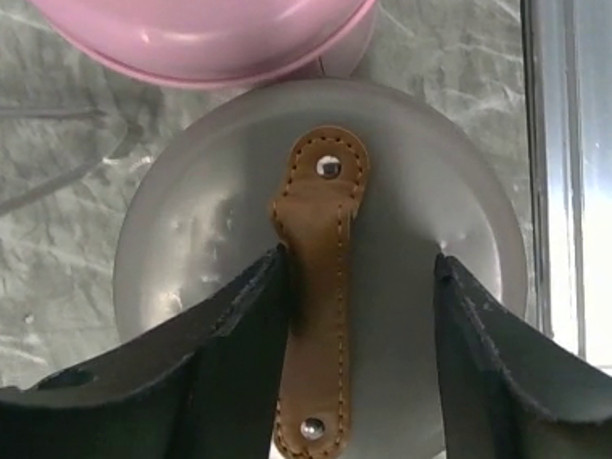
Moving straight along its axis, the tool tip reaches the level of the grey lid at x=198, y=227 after 0.8 cm.
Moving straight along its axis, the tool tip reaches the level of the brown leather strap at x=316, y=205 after 0.7 cm.
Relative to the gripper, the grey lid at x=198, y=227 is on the left.
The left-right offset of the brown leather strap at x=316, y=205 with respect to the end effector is 1.0 cm to the left.
